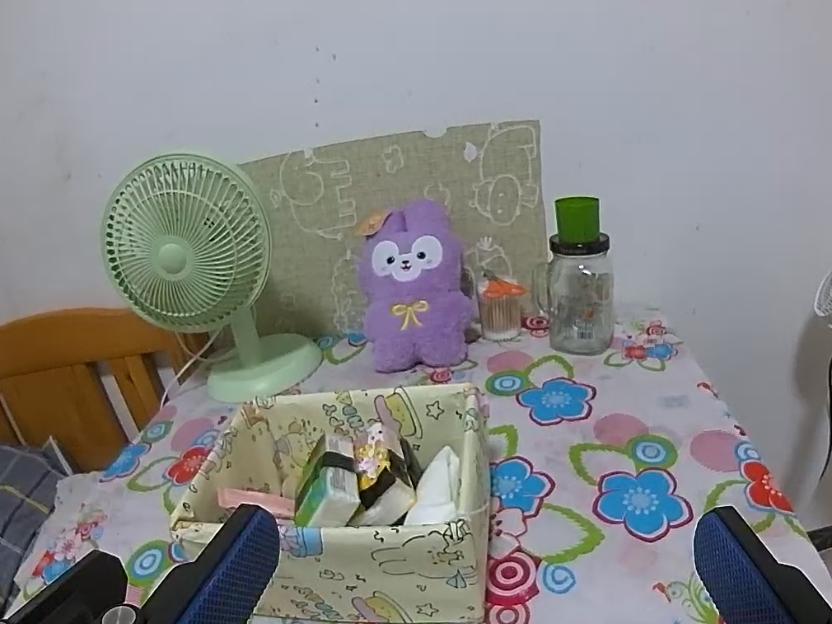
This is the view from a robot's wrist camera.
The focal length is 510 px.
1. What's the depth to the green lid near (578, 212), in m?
About 0.548 m.
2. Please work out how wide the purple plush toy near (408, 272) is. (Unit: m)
About 0.124 m.
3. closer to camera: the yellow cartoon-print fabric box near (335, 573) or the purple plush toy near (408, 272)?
The yellow cartoon-print fabric box.
